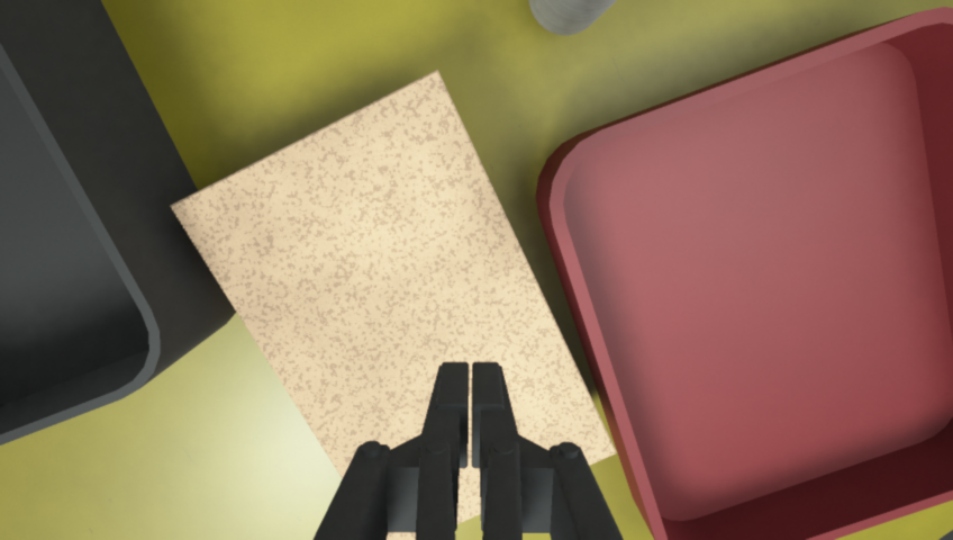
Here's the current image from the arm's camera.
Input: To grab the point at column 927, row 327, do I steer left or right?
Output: Right.
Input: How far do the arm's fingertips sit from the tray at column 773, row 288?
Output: 8.2 inches.
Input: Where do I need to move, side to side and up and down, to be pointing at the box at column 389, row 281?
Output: Left 1.4 inches, then up 0.8 inches.
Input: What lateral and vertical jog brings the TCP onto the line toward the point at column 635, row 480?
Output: Right 3.5 inches, then down 3.8 inches.
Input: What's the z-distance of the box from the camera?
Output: 8.8 inches.
